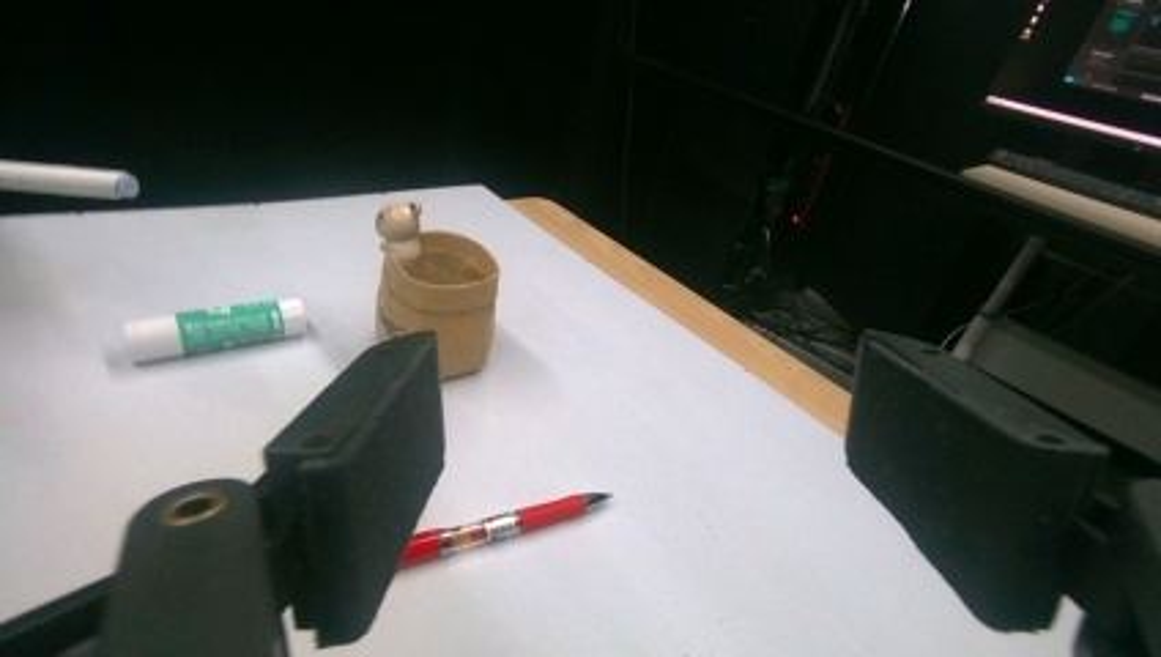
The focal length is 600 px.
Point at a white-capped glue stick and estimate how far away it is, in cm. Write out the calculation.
Pixel: (212, 329)
Edge pixels: (211, 306), (219, 349)
Apparent span = sqrt((219 - 211)^2 + (349 - 306)^2) = 44 px
Real span ≈ 2.7 cm
Depth = focal length * real span / apparent span = 600 * 2.7 / 44 = 36.8 cm
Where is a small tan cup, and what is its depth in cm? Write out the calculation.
Pixel: (436, 294)
Edge pixels: (378, 294), (494, 314)
Apparent span = sqrt((494 - 378)^2 + (314 - 294)^2) = 118 px
Real span ≈ 7.5 cm
Depth = focal length * real span / apparent span = 600 * 7.5 / 118 = 38.1 cm
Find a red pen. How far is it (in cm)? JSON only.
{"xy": [434, 543], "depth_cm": 28.2}
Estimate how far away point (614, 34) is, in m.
1.43
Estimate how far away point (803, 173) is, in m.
2.04
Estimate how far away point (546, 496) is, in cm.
33.4
